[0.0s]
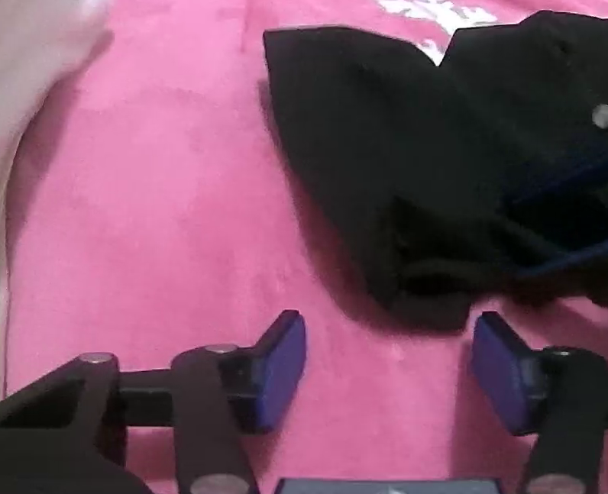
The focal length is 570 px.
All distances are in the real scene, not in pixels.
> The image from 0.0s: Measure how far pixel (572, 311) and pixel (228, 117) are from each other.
15 cm
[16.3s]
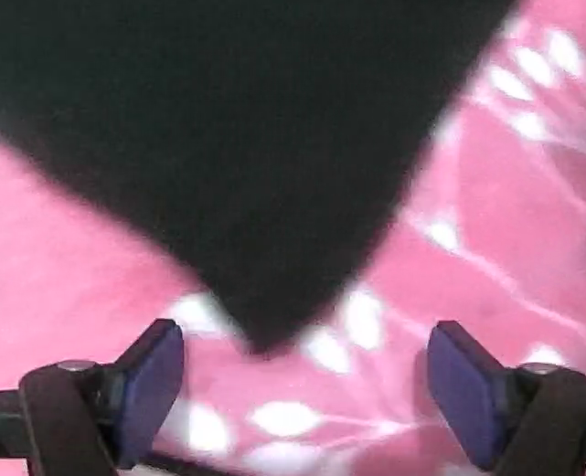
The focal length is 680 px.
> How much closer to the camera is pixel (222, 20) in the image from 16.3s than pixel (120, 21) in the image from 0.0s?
8 cm
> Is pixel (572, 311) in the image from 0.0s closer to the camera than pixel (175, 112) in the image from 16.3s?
yep
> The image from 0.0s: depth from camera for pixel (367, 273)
16 cm
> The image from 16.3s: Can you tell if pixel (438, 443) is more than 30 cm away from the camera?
nope
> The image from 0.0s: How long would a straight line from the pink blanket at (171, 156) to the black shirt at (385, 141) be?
8 cm
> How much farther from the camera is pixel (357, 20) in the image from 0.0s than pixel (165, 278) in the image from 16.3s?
11 cm
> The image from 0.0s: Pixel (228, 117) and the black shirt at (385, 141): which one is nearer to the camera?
the black shirt at (385, 141)
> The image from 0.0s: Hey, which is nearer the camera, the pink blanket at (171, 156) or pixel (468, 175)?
pixel (468, 175)
